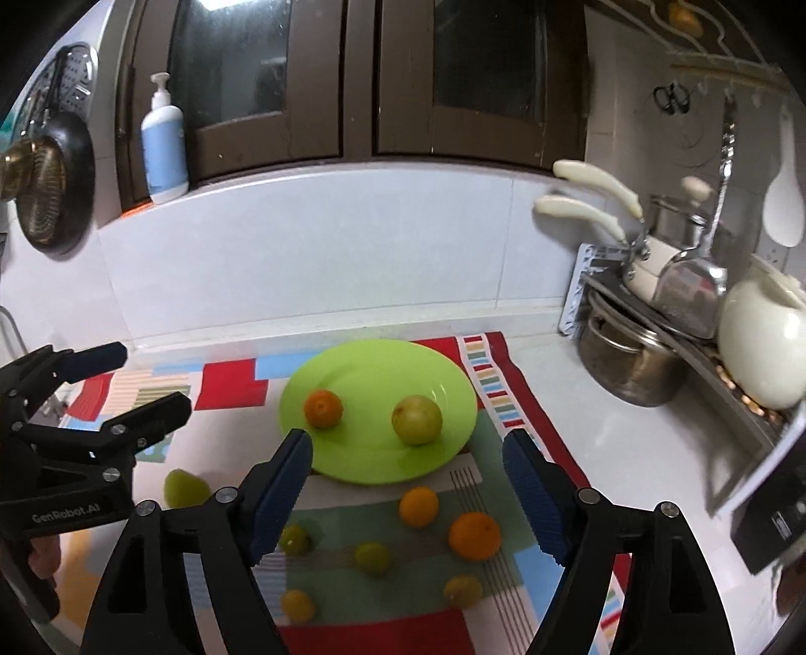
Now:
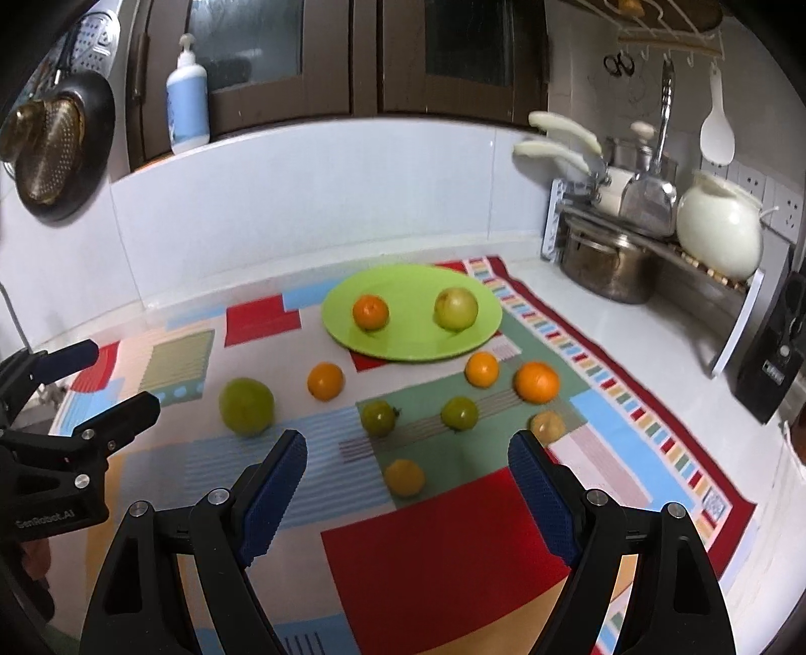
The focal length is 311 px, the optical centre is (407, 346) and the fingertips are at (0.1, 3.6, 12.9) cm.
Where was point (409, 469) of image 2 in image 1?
[301, 602]
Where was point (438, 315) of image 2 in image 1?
[394, 425]
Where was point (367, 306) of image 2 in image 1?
[318, 404]
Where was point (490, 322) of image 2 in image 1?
[457, 437]
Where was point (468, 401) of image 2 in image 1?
[384, 548]
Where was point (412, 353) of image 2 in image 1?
[352, 472]
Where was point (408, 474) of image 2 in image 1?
[299, 606]
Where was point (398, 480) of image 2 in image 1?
[290, 608]
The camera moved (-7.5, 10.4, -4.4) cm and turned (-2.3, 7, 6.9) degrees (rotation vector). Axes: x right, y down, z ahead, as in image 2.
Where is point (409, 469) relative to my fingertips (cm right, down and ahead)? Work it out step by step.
Same point in image 1: (301, 602)
Lens distortion: too large to triangulate
Depth by eye ≈ 19.7 cm
Right of the camera ≈ 0.1 cm
Down from the camera ≈ 8.3 cm
Offset = (right, down, depth) − fingertips = (0.1, 8.3, 19.7) − (0.1, 3.6, 12.9) = (0.0, 4.7, 6.8) cm
Would the fingertips close on that exact spot? no
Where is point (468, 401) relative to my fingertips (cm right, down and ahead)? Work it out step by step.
Same point in image 1: (384, 548)
Lens distortion: too large to triangulate
Depth by eye ≈ 24.1 cm
Right of the camera ≈ 4.9 cm
Down from the camera ≈ 4.4 cm
Offset = (right, down, depth) − fingertips = (4.9, 4.4, 24.1) − (0.1, 3.6, 12.9) = (4.8, 0.8, 11.2) cm
Would the fingertips close on that exact spot? no
